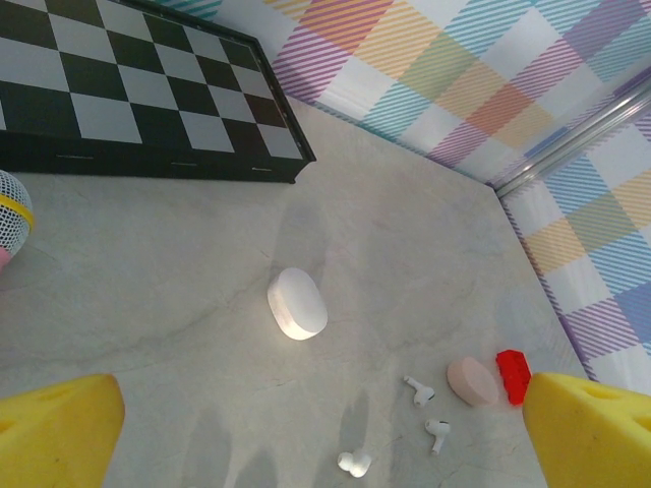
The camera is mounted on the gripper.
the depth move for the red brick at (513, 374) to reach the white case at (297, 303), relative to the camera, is closer
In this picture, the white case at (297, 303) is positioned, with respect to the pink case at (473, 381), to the left.
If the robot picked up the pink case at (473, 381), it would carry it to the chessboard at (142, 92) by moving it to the left in the frame.
